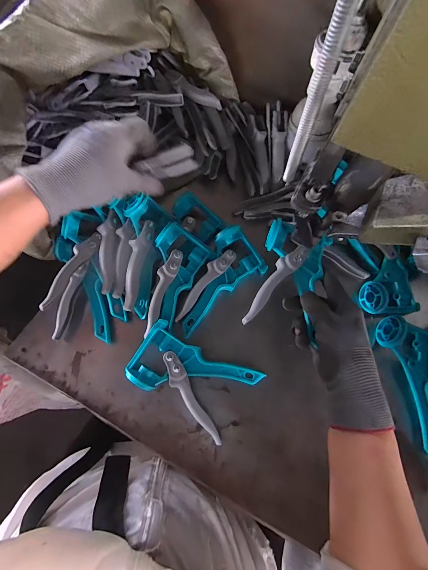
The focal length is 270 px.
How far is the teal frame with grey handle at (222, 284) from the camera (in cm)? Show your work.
Opposite edges: (182, 331), (264, 261)
Actual size ≈ 15.4 cm
Apparent size = sqrt((264 - 182)^2 + (331 - 261)^2) = 108 px
Depth = focal length * actual size / apparent size = 270 * 15.4 / 108 = 38.5 cm
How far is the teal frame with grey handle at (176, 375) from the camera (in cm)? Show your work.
Opposite edges: (156, 321), (255, 385)
Actual size ≈ 15.5 cm
Apparent size = sqrt((255 - 156)^2 + (385 - 321)^2) = 118 px
Depth = focal length * actual size / apparent size = 270 * 15.5 / 118 = 35.5 cm
